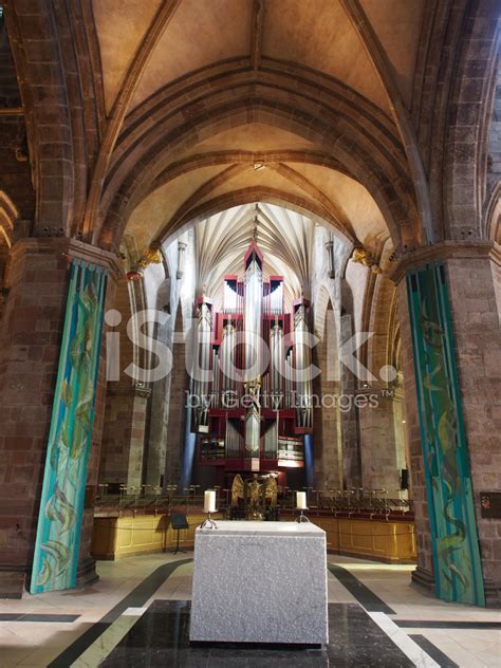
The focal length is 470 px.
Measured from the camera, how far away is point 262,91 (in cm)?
913

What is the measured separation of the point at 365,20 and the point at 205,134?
3.36 metres

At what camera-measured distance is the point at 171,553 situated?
10.1m

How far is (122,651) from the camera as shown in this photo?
3459mm

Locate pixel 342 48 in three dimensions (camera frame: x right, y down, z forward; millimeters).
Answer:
(1589, -4913, 8156)

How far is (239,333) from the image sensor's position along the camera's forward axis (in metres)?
22.5

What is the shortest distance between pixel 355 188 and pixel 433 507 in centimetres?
753

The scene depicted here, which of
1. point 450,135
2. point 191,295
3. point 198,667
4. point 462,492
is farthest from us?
point 191,295

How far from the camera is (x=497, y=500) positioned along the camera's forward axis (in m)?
6.16

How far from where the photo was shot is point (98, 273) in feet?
25.4

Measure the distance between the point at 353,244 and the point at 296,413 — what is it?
969cm

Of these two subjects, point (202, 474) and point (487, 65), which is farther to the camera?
point (202, 474)

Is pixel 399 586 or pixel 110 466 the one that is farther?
pixel 110 466

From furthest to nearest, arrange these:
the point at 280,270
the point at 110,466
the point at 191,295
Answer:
the point at 280,270, the point at 191,295, the point at 110,466

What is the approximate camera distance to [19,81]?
748 cm

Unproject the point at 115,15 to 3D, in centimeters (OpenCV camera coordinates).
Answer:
(-213, -504, 751)

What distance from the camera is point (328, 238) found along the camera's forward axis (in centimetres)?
1631

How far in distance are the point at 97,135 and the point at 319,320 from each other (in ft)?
44.1

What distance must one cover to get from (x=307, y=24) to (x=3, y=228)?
6327mm

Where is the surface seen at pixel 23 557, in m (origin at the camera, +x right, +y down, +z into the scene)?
(-2.93, 2.89, 6.13)

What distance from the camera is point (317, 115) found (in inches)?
355

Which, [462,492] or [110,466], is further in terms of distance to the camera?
[110,466]

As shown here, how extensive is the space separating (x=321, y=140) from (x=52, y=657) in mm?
8853
